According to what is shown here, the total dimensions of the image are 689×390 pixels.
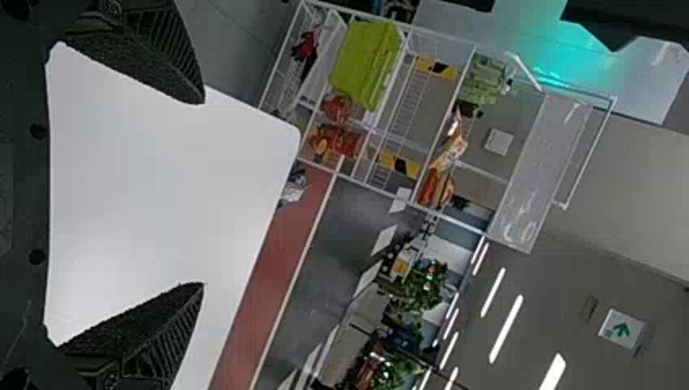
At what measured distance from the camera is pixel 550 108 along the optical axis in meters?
1.565

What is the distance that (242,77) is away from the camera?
5.232ft

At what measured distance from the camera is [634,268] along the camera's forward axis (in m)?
3.129

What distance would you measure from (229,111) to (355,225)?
4375mm

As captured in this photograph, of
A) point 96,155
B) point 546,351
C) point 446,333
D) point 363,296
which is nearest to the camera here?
point 96,155

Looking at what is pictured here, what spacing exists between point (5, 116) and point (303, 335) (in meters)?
4.892

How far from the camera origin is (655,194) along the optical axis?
1795mm

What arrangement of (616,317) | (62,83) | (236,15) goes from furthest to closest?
(616,317) > (236,15) > (62,83)

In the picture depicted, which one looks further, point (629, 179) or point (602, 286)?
point (602, 286)

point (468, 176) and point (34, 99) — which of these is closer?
point (34, 99)

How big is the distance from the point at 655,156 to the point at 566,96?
2.346ft

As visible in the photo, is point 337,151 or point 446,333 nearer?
point 337,151

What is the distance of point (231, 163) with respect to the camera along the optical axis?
467 millimetres

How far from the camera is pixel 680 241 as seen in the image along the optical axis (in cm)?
175.3

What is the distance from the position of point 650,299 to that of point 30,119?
3.724 metres

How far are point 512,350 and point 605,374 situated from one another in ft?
8.794

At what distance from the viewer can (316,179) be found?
9.582 ft

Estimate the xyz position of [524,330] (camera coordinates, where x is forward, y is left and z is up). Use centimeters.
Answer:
(526.8, -270.5, -207.3)

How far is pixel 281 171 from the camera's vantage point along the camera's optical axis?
0.602 metres

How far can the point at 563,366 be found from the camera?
3585 millimetres

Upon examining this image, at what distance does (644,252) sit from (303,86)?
1967 mm

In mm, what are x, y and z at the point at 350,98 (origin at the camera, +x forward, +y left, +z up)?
(1610, -25, 435)

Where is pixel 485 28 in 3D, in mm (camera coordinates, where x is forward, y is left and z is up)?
(2087, -838, 987)
